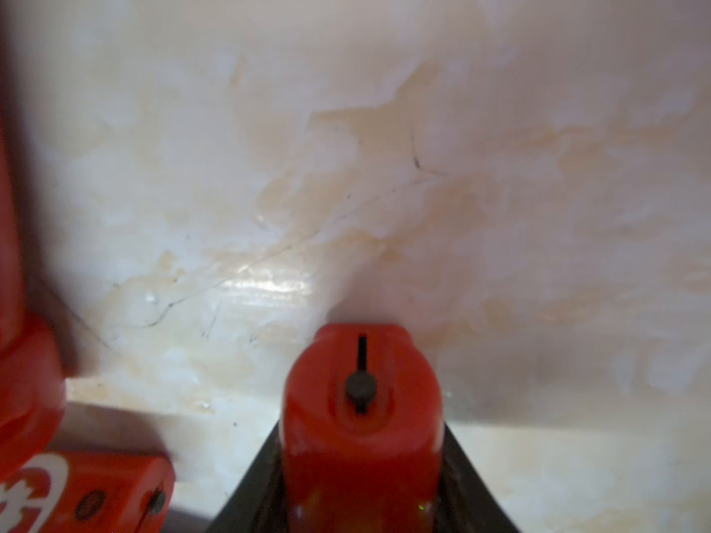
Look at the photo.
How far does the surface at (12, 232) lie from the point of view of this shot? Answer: about 3.0 in
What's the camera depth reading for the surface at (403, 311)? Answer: about 3.4 in
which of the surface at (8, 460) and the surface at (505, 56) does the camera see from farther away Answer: the surface at (8, 460)
